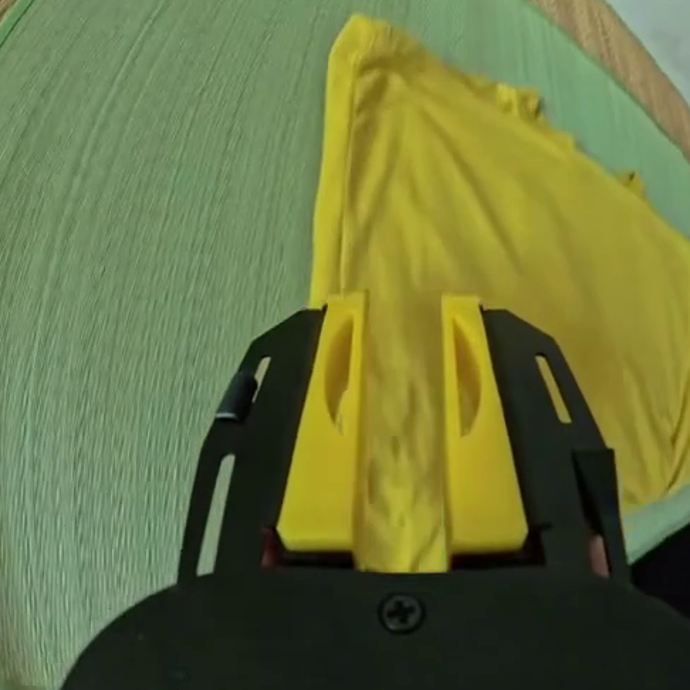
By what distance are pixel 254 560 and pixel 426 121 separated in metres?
0.252

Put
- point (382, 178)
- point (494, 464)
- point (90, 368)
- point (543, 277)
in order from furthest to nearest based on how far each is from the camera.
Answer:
point (543, 277)
point (382, 178)
point (90, 368)
point (494, 464)

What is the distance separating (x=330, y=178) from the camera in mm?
199

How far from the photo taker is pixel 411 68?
0.749 ft

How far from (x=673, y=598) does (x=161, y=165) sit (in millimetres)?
621

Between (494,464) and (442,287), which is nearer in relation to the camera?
(494,464)

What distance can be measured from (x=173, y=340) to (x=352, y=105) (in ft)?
0.526

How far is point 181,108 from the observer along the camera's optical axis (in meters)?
0.171

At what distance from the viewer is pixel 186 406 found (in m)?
0.173

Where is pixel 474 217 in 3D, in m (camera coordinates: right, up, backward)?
(0.085, 0.083, -0.244)

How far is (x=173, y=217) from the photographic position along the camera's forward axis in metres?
0.171

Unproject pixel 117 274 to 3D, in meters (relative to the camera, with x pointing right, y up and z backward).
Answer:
(-0.101, 0.029, -0.160)

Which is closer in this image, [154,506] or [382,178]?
[154,506]

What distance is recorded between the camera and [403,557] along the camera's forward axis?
196mm

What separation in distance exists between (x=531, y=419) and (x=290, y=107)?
0.659 feet

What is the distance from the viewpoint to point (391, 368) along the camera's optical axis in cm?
21.3

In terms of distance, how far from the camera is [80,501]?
0.485 ft

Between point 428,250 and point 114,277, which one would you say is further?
point 428,250

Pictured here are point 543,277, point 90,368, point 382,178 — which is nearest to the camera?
point 90,368

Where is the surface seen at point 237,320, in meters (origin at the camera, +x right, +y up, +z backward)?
(-0.051, 0.011, -0.185)

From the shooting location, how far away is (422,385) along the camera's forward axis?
0.219 metres

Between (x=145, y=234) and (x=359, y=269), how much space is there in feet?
0.355

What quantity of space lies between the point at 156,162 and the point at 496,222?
0.212m
